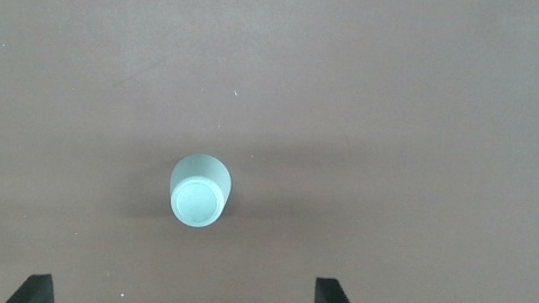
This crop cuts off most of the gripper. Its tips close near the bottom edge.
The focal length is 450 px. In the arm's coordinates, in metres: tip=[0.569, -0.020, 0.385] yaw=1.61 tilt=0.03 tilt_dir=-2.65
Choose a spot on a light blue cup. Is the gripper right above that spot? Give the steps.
Light blue cup: pixel (201, 179)
Spot straight below the gripper: (210, 147)
Error right in the picture ≈ -0.009 m
Error up in the picture ≈ -0.022 m
Picture right, in the arm's axes = (cos(yaw), sin(yaw)) = (cos(1.61), sin(1.61)) = (-0.039, 0.999)
Picture up, in the arm's axes = (-sin(yaw), cos(yaw)) = (-0.999, -0.039)
Move = error right × picture right + error up × picture up = -0.009 × (-0.039, 0.999) + (-0.022) × (-0.999, -0.039) = (0.022, -0.008) m
New position = tip + move = (0.569, -0.020) + (0.022, -0.008) = (0.591, -0.028) m
Distance to move = √(0.022² + (-0.008)²) = 0.023 m
Lined up (within 0.02 m)? 0.023 ≥ 0.02, so no
